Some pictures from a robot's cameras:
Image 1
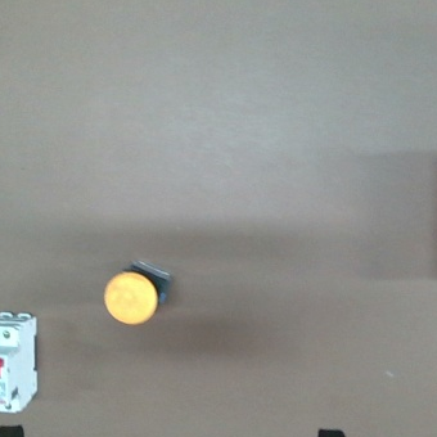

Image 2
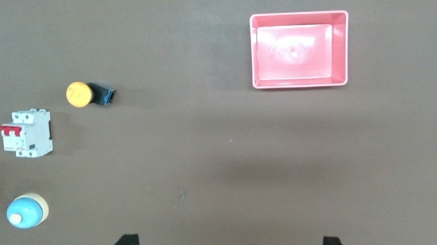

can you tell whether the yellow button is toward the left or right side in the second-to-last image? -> Left.
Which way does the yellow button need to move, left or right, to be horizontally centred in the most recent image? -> Right.
